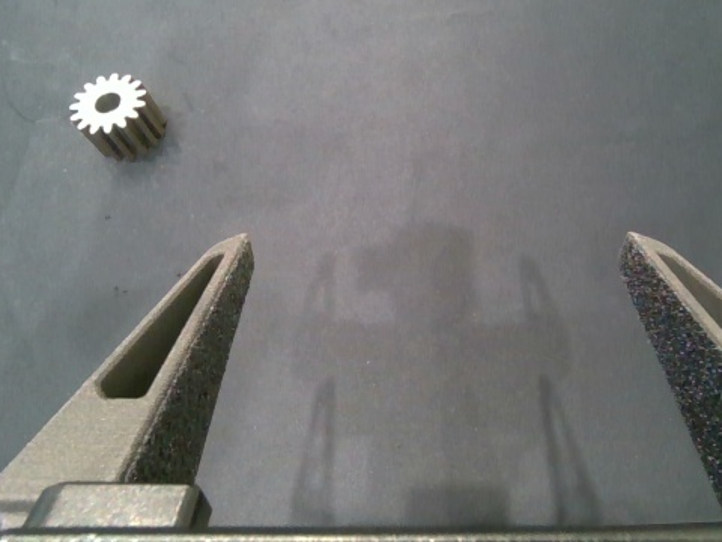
Prompt: Need depth of the point at (x=91, y=240) from the camera. Round it.
Response: 27 cm

Prompt: Estimate the distance between the camera and the point at (x=158, y=106). Round it.
Response: 30 cm

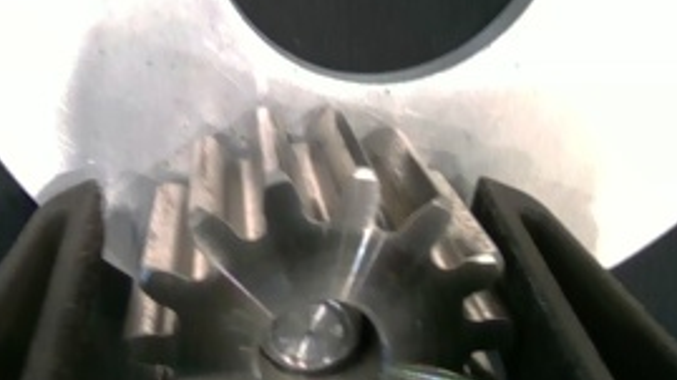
Prompt: Need depth of the larger gear at (x=323, y=315) from the camera. Round it.
Response: 11 cm

Prompt: Estimate the distance between the camera and the point at (x=534, y=26). Round it.
Response: 13 cm

